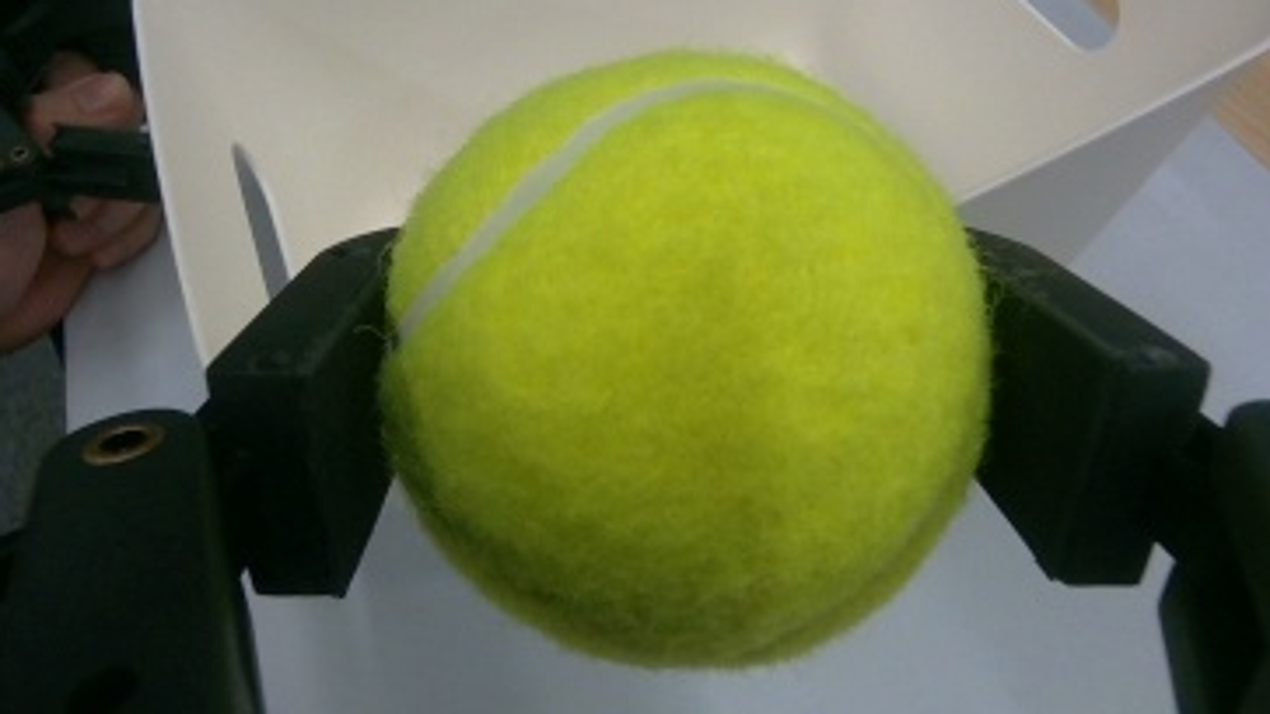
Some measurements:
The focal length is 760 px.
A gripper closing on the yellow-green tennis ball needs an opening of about 6.3 cm.
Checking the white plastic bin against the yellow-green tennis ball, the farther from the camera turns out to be the white plastic bin.
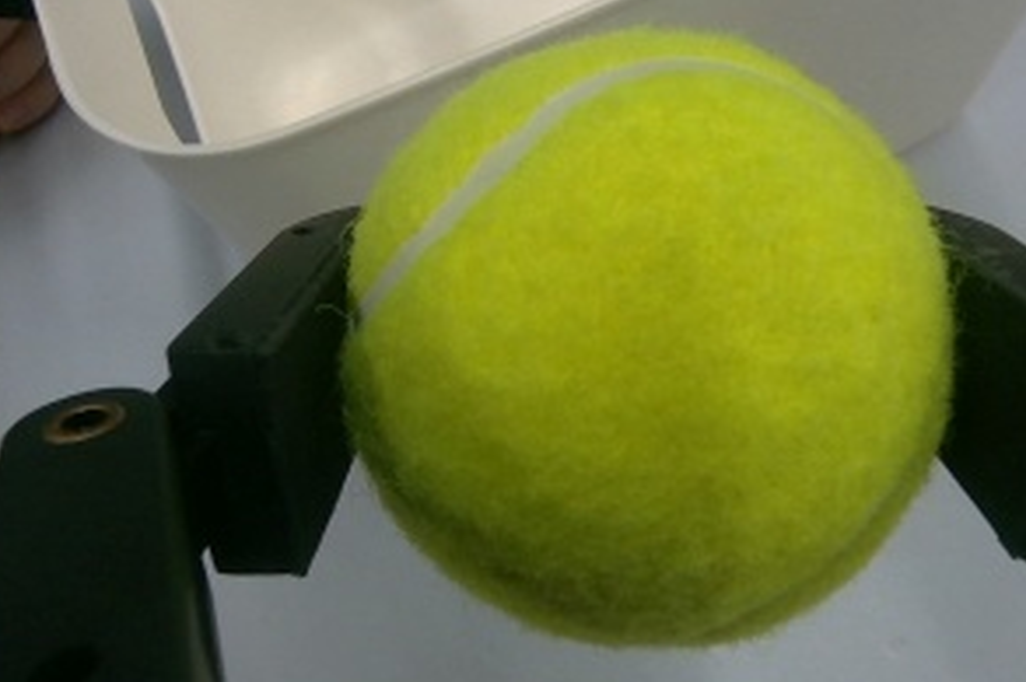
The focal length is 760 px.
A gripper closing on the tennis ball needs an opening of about 6.5 cm.
